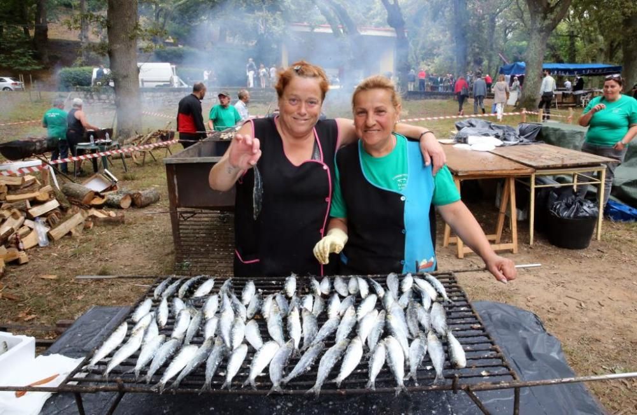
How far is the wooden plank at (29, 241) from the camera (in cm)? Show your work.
Edge pixels: (31, 231), (31, 248)
True span: about 27.3 cm
Apparent span = 248 - 231 = 17 px
Focal length: about 410 px
Depth = focal length * true span / apparent span = 410 * 27.3 / 17 = 658.4 cm
